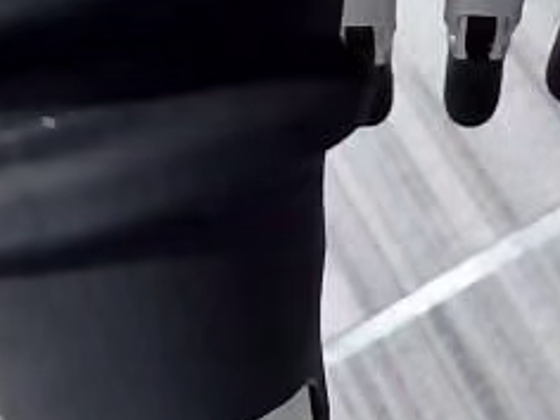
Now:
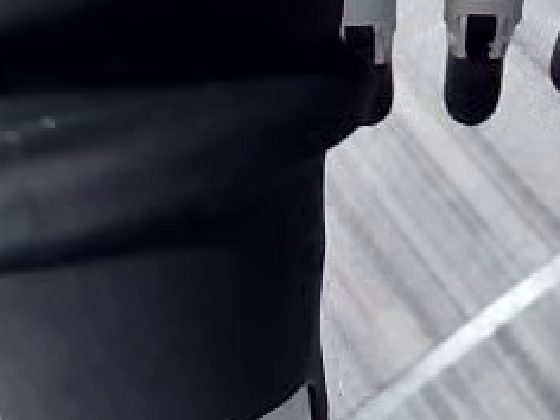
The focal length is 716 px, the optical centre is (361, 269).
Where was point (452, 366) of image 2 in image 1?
[381, 340]
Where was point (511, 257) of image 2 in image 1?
[456, 236]
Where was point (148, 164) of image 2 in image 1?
on the gripper
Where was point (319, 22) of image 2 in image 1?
on the gripper
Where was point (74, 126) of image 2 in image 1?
on the gripper
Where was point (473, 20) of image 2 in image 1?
on the gripper
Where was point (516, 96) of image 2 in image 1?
hidden
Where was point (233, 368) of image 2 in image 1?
on the gripper
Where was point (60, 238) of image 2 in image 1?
on the gripper
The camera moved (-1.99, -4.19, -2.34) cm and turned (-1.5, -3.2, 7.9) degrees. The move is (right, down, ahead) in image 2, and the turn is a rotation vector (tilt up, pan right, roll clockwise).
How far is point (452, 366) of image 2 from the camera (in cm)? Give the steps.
In image 1: (381, 340)
Lens distortion: small
With the camera's turn undone = (381, 340) rotated by (1.5, 3.2, -7.9) degrees = (429, 315)
Parallax in y = 315 - 366 = -51 px
Pixels from centre = 315 - 269 = 46 px
Depth = (focal length * move down - pixels from centre * move ahead) / parallax = (716 * (-4.19) - 46 * (-2.34)) / (-51) = (-3000.04 - (-107.64)) / (-51) = -2892.4 / (-51) = 56.7 cm
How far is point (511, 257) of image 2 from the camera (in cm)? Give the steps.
In image 1: (456, 236)
Lens distortion: small
With the camera's turn undone = (456, 236) rotated by (1.5, 3.2, -7.9) degrees = (490, 201)
Parallax in y = 201 - 257 = -56 px
Pixels from centre = 201 - 269 = -68 px
Depth = (focal length * move down - pixels from centre * move ahead) / parallax = (716 * (-4.19) - (-68) * (-2.34)) / (-56) = (-3000.04 - 159.12) / (-56) = -3159.16 / (-56) = 56.4 cm
